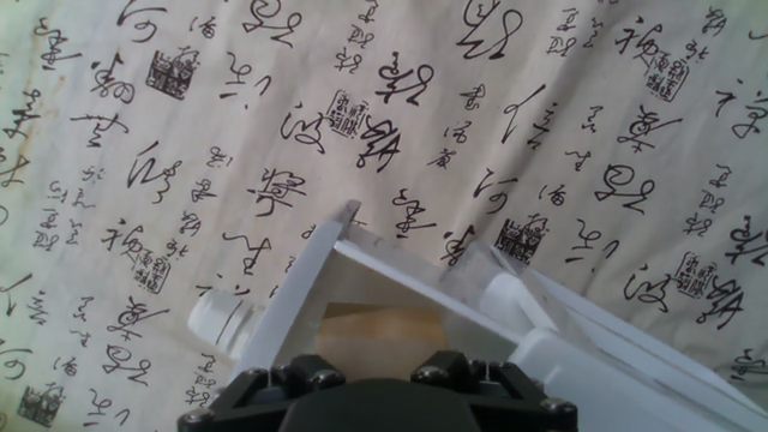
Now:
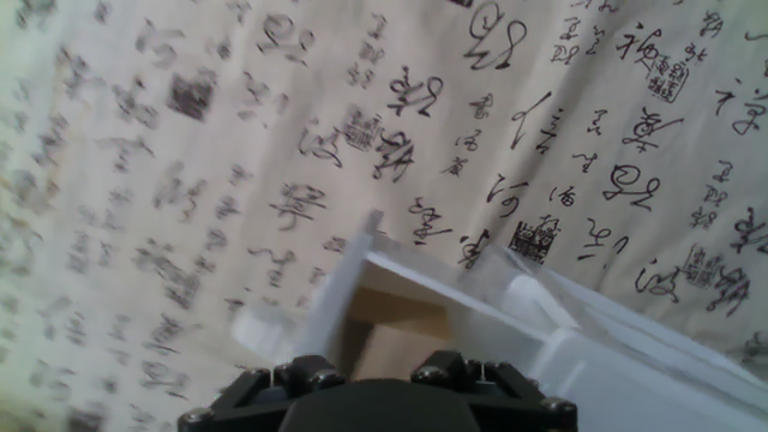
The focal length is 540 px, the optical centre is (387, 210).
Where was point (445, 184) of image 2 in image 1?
[432, 176]
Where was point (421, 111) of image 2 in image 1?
[410, 99]
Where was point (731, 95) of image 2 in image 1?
[732, 96]
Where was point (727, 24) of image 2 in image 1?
[731, 22]
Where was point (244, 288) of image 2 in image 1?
[216, 274]
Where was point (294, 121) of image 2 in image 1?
[277, 104]
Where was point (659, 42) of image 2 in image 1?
[659, 38]
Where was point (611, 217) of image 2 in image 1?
[602, 219]
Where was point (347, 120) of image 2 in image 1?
[332, 105]
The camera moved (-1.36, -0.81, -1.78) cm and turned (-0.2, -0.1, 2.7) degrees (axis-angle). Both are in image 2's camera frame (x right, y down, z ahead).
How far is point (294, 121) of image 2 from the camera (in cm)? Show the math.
In image 1: (277, 104)
Lens distortion: small
Without the rotation = (277, 104) rotated by (0.2, 0.1, -2.7) degrees = (273, 107)
Parallax in x = 273 − 294 = -21 px
Pixels from centre = 273 − 387 = -114 px
Depth = (focal length × move right − pixels from centre × move ahead) ÷ parallax = (540 × (-1.36) − (-114) × (-1.78)) ÷ (-21) = (-734.4 − 202.92) ÷ (-21) = -937.32 ÷ (-21) = 44.6 cm
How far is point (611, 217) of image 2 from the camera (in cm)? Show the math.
In image 1: (602, 219)
Lens distortion: small
Without the rotation = (602, 219) rotated by (0.2, 0.1, -2.7) degrees = (603, 207)
Parallax in y = 207 − 217 = -10 px
Pixels from centre = 207 − 210 = -3 px
Depth = (focal length × move down − pixels from centre × move ahead) ÷ parallax = (540 × (-0.81) − (-3) × (-1.78)) ÷ (-10) = (-437.4 − 5.34) ÷ (-10) = -442.74 ÷ (-10) = 44.3 cm
